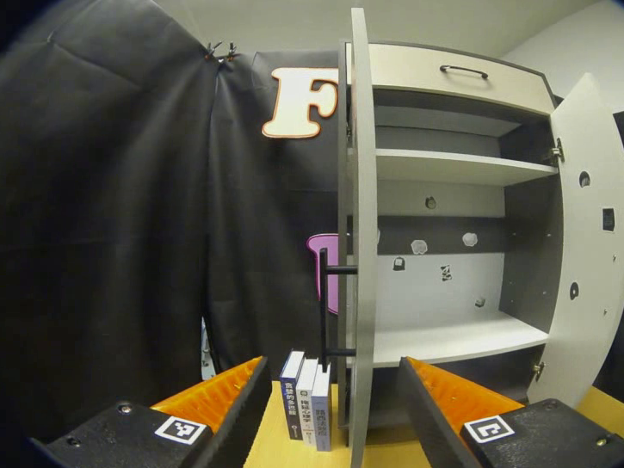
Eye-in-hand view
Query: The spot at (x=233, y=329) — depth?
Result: 799 millimeters.
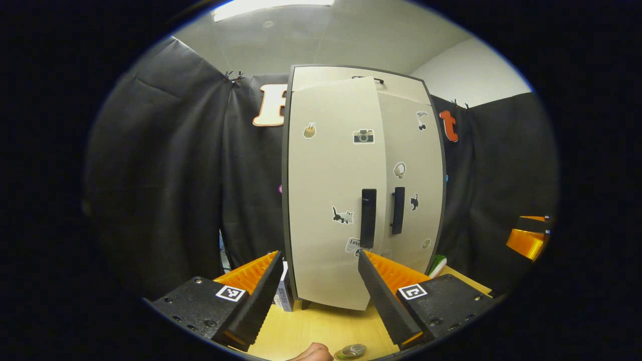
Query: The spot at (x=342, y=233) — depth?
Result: 376 millimeters.
